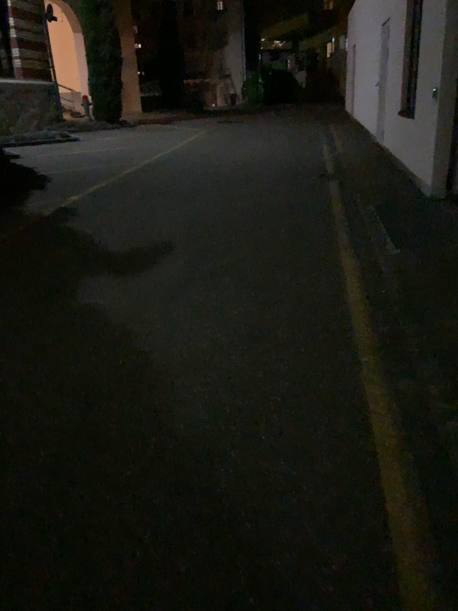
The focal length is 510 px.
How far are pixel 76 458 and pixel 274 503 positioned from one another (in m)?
0.79

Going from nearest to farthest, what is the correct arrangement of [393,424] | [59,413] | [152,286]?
[393,424], [59,413], [152,286]

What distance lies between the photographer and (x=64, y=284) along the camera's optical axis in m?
3.72

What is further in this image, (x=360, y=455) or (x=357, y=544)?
(x=360, y=455)

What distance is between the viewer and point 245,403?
2.30 metres

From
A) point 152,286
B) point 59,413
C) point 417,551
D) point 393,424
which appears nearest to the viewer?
point 417,551

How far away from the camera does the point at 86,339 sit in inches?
115

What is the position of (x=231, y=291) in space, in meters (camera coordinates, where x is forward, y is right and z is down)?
(3.47, 0.02, -0.05)

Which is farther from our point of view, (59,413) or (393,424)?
(59,413)

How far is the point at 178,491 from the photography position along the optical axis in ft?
5.98

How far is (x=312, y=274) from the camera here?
372 cm

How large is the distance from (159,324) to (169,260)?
3.74ft

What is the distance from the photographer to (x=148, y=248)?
14.3ft

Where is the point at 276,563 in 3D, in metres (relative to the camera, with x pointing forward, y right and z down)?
(1.54, 0.15, 0.80)

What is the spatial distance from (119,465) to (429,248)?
2997mm

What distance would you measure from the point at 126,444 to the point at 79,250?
2685mm

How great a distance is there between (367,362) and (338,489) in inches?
36.0

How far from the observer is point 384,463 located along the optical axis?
75.4 inches

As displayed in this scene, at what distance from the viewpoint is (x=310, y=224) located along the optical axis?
189 inches

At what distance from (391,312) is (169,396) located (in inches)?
58.4

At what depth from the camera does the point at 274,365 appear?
2.59m

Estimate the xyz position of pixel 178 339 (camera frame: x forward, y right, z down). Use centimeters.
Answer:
(287, -28, 23)
